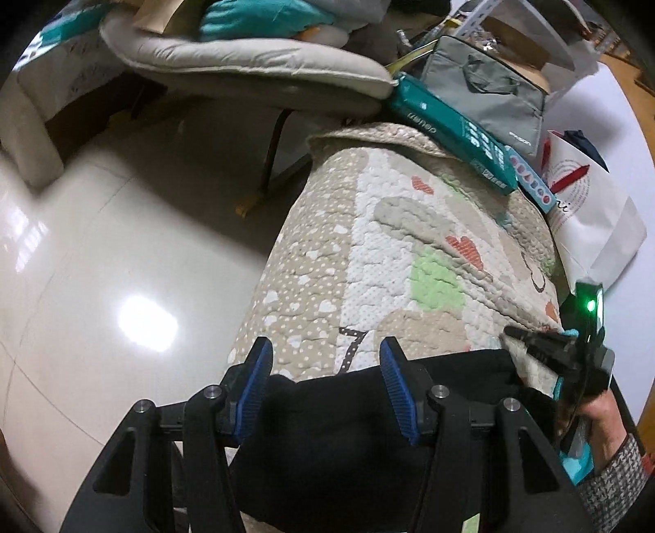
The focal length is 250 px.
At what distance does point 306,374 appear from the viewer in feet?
0.62

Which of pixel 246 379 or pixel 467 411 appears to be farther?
pixel 246 379

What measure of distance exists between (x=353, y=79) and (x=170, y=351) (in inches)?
22.93

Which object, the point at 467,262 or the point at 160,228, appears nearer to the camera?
the point at 467,262

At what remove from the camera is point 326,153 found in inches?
15.22

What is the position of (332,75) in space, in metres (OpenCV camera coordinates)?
(0.008, -0.288, 0.279)

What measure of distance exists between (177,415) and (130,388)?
47.2 cm

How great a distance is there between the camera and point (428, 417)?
66 mm

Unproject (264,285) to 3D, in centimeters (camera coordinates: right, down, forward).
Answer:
(-6.4, 1.0, 25.2)

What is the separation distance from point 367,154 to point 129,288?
0.54 metres

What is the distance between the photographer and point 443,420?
0.06 m

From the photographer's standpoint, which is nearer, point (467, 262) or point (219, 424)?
point (219, 424)

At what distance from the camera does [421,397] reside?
74 millimetres

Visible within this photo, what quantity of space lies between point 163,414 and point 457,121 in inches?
22.29

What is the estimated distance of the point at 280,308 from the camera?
0.743 ft

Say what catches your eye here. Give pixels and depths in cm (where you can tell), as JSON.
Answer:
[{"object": "white paper bag", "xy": [590, 221]}, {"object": "knitted sleeve cuff", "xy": [614, 480]}, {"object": "grey fabric bag", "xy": [486, 94], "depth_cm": 45.0}]

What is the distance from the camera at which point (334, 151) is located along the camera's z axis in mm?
375

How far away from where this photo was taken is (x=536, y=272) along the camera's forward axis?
448mm
